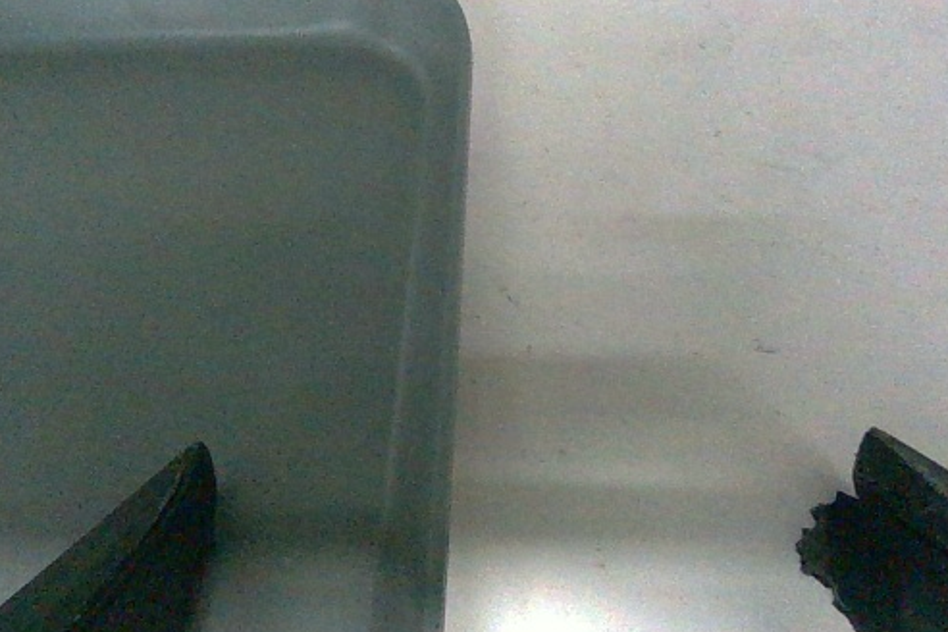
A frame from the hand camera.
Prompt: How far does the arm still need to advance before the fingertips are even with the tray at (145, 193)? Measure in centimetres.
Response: About 5.0 cm.

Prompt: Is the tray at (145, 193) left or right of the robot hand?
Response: Left, no doubt.

